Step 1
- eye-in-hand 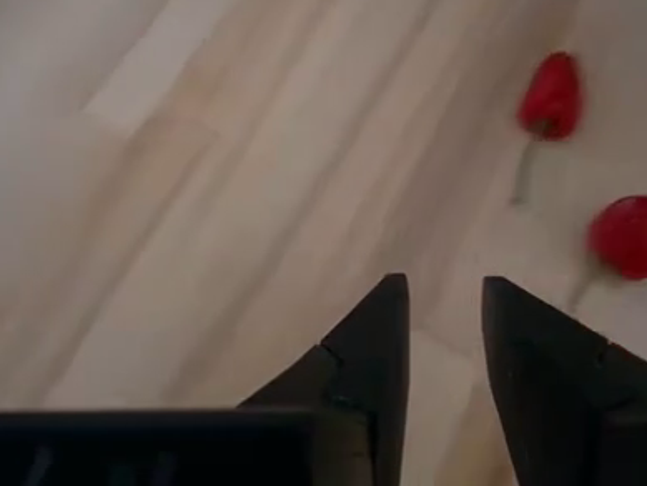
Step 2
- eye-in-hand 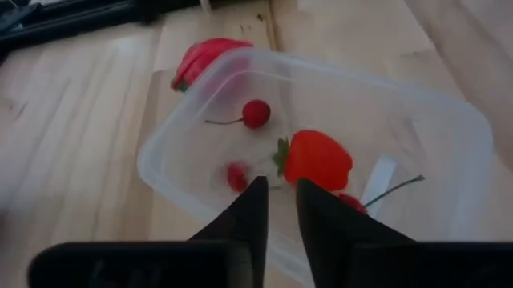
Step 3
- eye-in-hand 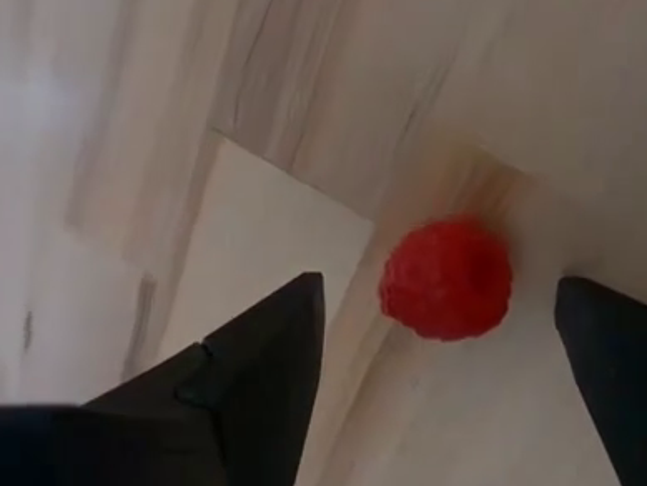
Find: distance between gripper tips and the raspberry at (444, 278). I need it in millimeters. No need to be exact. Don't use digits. fourteen millimetres
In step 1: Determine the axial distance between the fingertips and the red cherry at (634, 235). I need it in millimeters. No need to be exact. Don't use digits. fifty-three millimetres
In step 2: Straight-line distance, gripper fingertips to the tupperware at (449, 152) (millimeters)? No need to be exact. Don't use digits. one hundred forty millimetres
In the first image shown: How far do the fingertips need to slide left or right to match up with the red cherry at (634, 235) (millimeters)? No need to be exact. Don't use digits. sixty-one millimetres to the right
